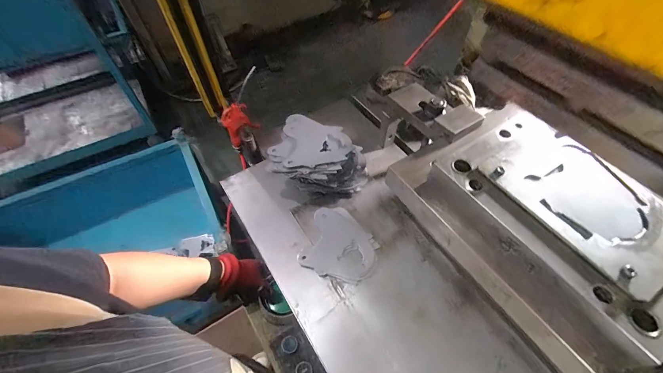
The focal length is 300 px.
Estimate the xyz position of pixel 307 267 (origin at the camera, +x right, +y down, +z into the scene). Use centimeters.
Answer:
(-4.4, 15.2, 56.6)

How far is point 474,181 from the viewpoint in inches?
17.26

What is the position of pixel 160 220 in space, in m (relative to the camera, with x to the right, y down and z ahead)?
(-0.845, 0.169, 1.496)

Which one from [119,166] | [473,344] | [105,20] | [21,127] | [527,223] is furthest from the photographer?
[105,20]

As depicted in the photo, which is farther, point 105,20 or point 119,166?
point 105,20

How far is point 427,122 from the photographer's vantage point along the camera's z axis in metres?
0.592

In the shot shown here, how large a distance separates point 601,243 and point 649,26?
0.336 m

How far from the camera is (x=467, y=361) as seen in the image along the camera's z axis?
1.569 ft

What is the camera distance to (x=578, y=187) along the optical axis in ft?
1.410

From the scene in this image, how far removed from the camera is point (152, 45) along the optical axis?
2236 millimetres

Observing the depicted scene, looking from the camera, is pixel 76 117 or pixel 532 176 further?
pixel 76 117

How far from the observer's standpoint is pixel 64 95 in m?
2.113

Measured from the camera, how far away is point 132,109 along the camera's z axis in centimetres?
203.2

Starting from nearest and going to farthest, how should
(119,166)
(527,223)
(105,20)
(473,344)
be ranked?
(527,223), (473,344), (119,166), (105,20)

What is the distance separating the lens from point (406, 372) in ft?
1.588

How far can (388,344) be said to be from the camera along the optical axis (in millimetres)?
503

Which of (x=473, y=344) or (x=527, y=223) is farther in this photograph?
(x=473, y=344)

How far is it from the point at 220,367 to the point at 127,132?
203.8 cm

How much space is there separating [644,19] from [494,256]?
357 mm

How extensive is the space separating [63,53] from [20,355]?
220.4cm

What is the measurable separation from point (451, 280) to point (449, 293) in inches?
0.96

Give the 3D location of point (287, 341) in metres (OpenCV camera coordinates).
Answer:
(-0.081, 0.285, 0.557)

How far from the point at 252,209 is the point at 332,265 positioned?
218mm
